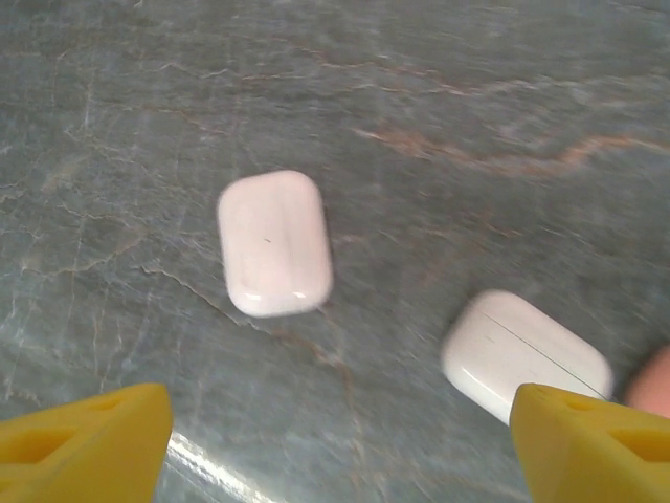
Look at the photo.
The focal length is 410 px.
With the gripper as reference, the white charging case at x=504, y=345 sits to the right.
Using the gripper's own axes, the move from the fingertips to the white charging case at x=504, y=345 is 62 mm right, 29 mm down and 55 mm forward.
